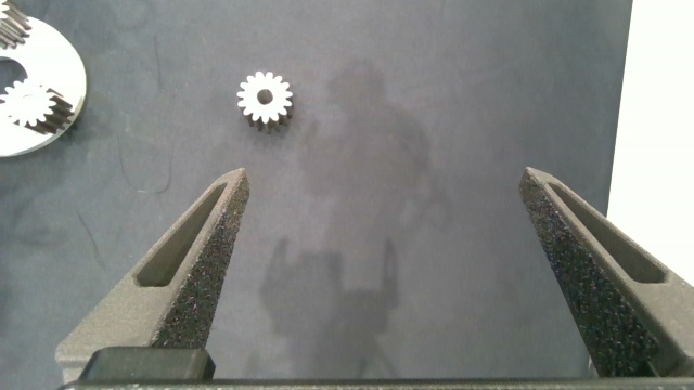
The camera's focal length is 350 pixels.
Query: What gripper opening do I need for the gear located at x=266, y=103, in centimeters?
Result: For the gear located at x=266, y=103, the width is 5 centimetres.
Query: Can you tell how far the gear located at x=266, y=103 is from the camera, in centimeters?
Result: The picture puts the gear located at x=266, y=103 at a depth of 34 centimetres.
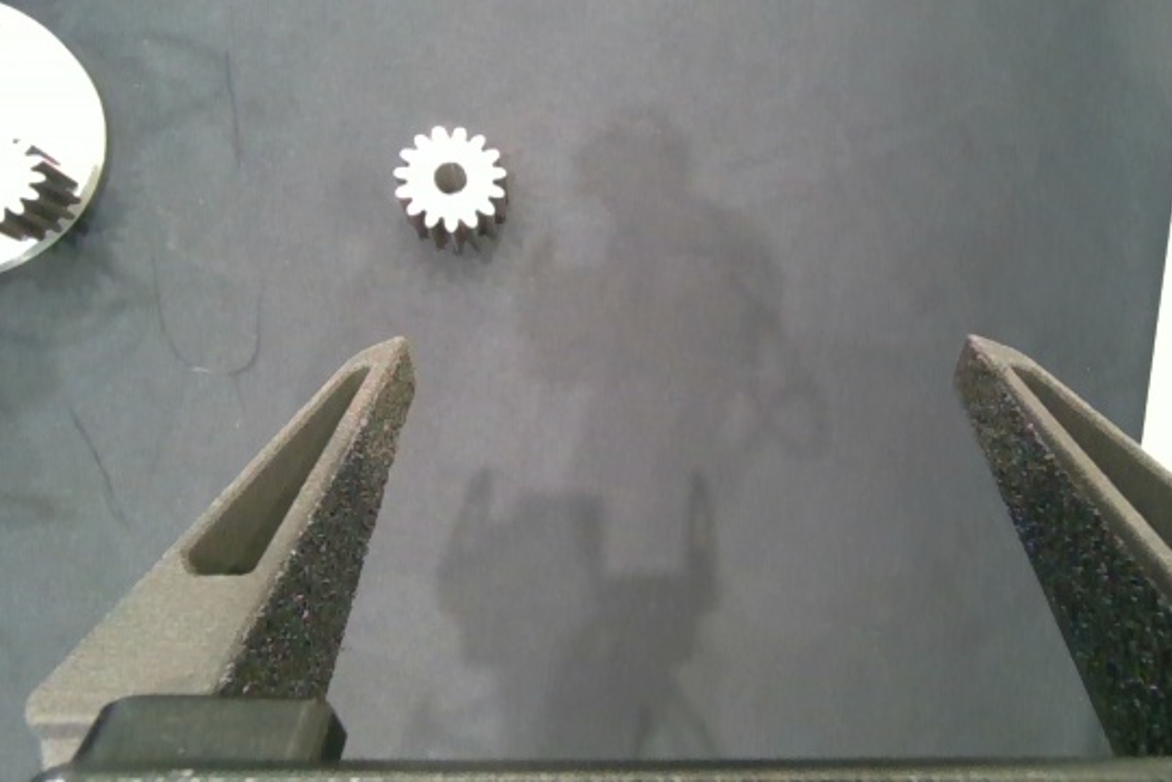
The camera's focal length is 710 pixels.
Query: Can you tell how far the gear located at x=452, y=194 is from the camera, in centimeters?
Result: The picture puts the gear located at x=452, y=194 at a depth of 34 centimetres.
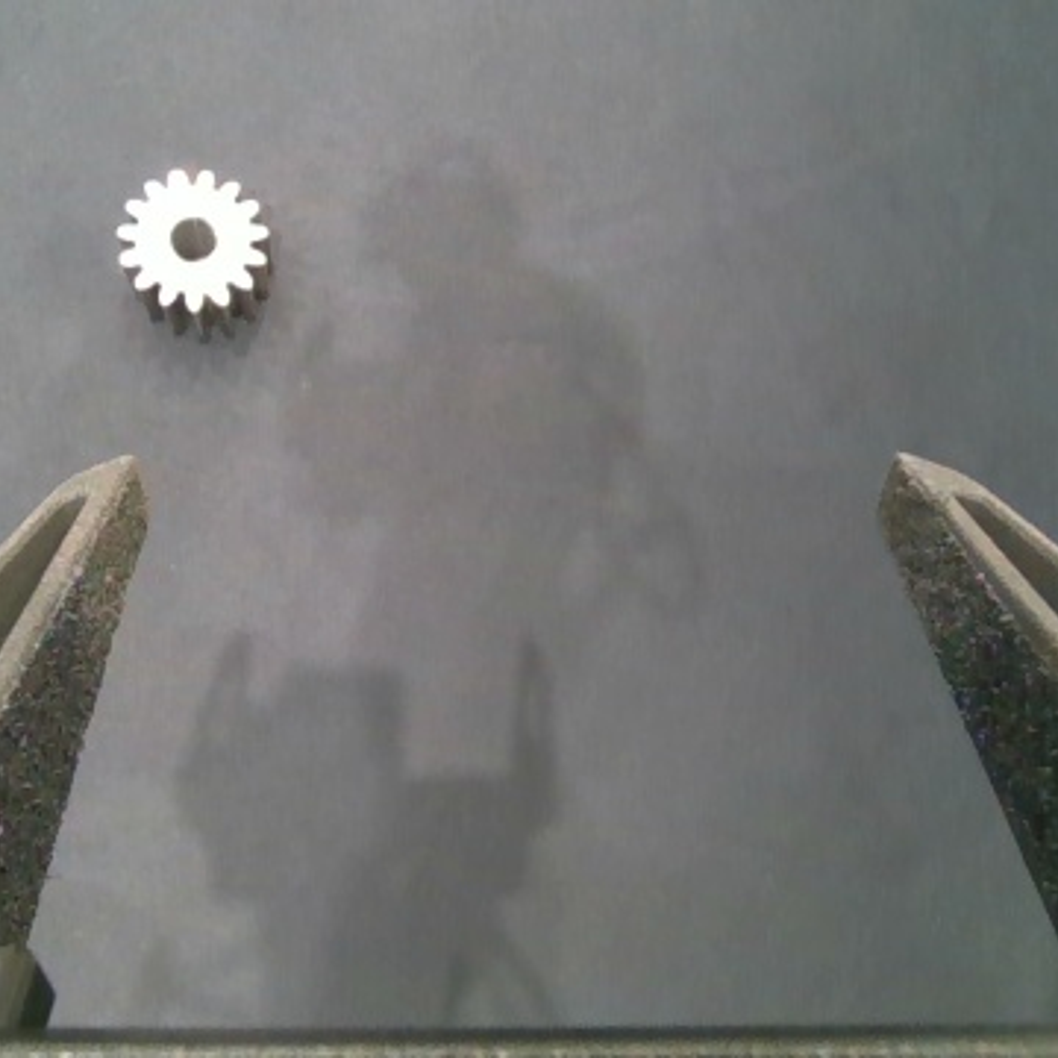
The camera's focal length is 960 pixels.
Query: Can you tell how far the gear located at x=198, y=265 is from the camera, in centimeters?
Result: The picture puts the gear located at x=198, y=265 at a depth of 32 centimetres.
